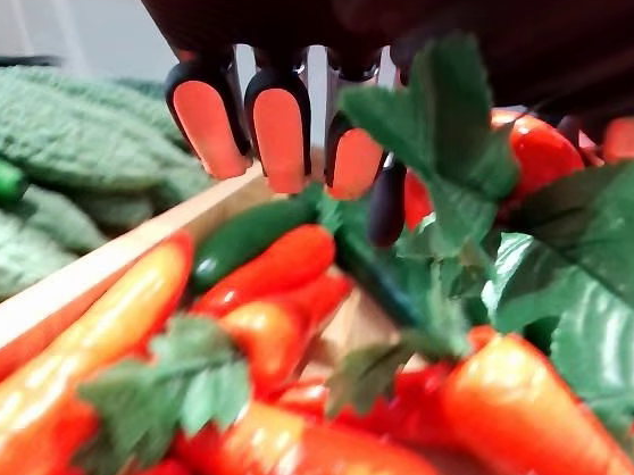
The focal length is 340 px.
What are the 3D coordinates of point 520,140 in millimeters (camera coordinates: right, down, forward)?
(53, -25, 88)

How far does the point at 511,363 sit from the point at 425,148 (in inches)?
2.14

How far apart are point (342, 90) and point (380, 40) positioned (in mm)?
14

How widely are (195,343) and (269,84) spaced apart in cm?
8.4

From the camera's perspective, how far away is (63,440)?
92 millimetres

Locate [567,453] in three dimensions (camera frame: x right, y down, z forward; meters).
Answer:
(0.057, 0.049, 0.076)

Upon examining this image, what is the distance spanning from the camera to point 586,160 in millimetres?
95

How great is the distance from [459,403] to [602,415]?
3.5 cm

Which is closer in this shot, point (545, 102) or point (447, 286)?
point (545, 102)

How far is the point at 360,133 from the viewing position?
83 millimetres

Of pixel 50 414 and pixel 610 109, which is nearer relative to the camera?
pixel 610 109

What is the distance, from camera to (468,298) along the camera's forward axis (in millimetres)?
101

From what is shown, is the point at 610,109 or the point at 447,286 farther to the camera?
the point at 447,286

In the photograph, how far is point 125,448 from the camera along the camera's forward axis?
3.37 inches

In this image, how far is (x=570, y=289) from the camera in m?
0.097

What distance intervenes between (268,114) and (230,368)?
0.078 meters

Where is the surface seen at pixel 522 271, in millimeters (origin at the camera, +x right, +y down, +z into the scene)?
(62, 10, 102)

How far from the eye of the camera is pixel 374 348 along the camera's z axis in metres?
0.104

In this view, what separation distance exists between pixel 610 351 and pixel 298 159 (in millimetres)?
99

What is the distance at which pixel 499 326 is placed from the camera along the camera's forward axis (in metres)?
0.098

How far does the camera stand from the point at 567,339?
9.3 cm
